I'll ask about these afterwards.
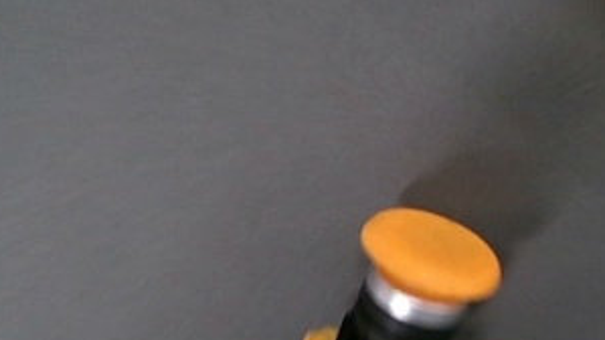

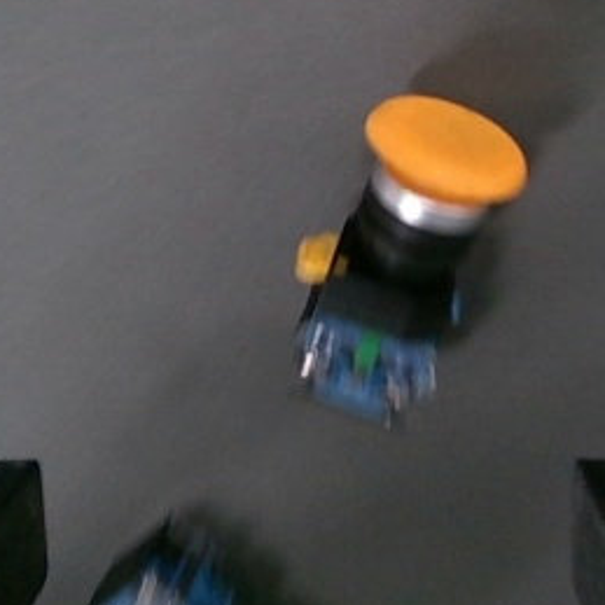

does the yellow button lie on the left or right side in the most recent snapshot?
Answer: right
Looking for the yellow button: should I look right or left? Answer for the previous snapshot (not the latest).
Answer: right
